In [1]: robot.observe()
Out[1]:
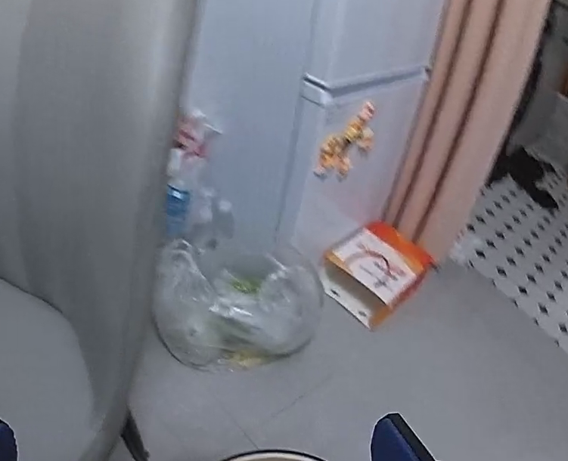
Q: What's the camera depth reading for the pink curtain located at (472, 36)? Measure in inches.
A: 38.8 inches
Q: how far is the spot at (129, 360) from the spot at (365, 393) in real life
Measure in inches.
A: 29.7 inches
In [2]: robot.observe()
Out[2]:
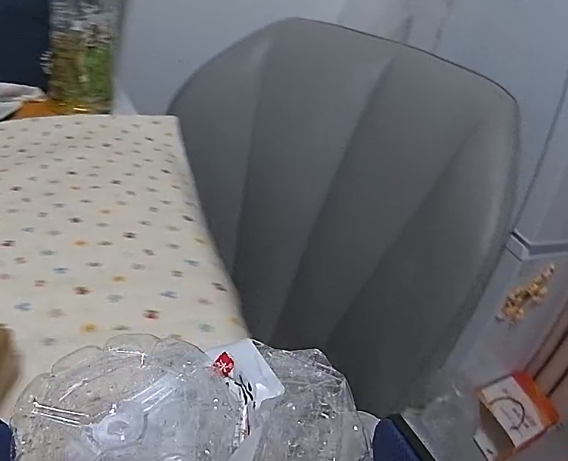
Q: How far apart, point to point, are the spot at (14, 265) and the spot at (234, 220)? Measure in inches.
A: 15.9 inches
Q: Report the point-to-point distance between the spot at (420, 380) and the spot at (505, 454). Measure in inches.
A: 34.9 inches
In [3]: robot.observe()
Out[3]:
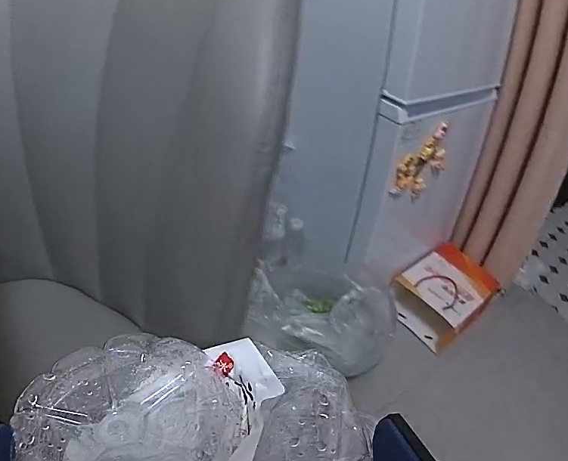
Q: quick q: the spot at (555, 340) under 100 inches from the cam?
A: yes
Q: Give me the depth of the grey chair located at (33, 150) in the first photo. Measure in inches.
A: 17.1 inches
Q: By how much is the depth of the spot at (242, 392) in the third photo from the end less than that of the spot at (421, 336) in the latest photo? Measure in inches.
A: 7.3 inches
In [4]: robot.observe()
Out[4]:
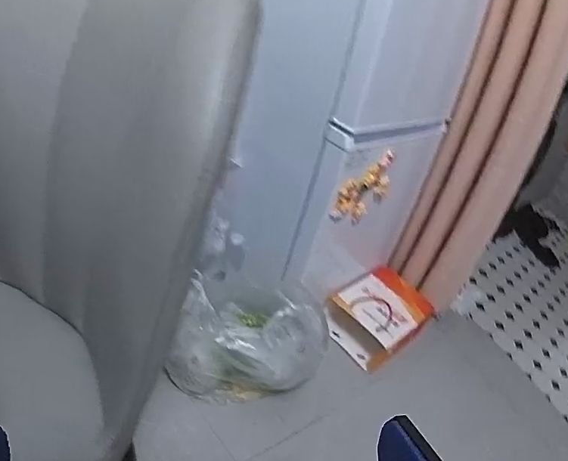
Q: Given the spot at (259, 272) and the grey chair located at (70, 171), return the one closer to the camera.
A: the grey chair located at (70, 171)
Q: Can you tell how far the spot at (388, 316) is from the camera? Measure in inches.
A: 47.7 inches
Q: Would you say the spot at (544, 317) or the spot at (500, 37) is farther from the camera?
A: the spot at (544, 317)
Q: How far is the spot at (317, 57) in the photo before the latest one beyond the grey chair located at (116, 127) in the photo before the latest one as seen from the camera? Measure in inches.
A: 18.2 inches
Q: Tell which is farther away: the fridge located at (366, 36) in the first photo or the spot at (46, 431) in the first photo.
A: the fridge located at (366, 36) in the first photo
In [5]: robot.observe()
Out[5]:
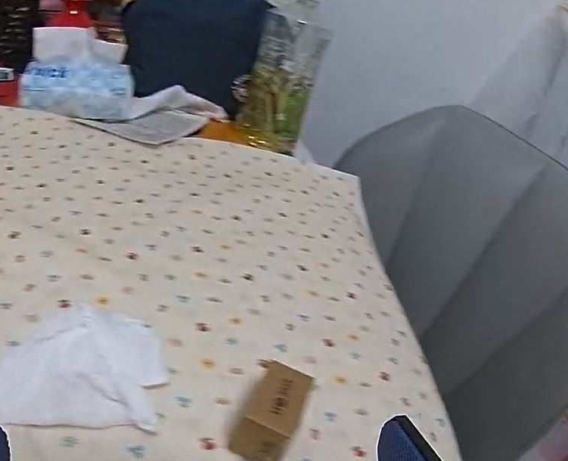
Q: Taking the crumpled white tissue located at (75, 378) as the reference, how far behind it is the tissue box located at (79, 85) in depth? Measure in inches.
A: 11.5 inches
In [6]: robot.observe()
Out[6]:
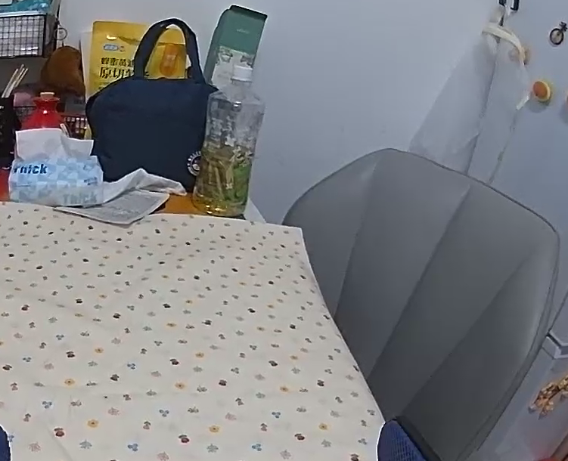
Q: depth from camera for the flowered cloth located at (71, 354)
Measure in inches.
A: 13.8 inches
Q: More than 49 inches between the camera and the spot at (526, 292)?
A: no
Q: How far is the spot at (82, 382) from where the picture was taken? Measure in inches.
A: 12.8 inches
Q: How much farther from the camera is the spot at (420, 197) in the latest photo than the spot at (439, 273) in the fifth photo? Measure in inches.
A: 4.3 inches
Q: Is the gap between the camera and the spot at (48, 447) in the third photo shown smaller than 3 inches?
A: no
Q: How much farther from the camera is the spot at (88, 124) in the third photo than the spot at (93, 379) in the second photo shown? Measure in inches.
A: 13.9 inches
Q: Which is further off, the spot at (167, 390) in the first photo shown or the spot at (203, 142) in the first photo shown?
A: the spot at (203, 142) in the first photo shown
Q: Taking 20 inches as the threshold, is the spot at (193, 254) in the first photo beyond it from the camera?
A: yes
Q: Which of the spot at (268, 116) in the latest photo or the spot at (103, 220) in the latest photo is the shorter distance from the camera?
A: the spot at (103, 220) in the latest photo
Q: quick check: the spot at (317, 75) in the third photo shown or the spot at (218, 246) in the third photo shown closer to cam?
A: the spot at (218, 246) in the third photo shown
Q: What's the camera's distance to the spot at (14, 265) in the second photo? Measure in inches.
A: 10.6 inches
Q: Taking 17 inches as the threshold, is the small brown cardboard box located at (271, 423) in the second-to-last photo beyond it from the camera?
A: no
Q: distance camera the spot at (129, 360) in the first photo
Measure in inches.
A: 15.9 inches
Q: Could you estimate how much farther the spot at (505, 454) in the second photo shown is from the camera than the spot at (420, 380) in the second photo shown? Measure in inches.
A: 24.0 inches
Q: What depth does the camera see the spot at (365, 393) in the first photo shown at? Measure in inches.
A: 40.5 inches
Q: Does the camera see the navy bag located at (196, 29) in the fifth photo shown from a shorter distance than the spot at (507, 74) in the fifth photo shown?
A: yes
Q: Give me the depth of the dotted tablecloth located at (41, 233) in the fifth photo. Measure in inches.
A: 12.2 inches
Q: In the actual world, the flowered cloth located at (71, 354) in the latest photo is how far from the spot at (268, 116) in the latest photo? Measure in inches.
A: 34.8 inches
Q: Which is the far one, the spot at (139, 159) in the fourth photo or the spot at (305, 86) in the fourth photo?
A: the spot at (305, 86) in the fourth photo
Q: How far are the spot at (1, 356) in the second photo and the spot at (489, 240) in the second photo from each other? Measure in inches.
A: 15.8 inches
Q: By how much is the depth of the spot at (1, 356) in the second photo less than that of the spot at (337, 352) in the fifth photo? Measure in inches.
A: 5.4 inches
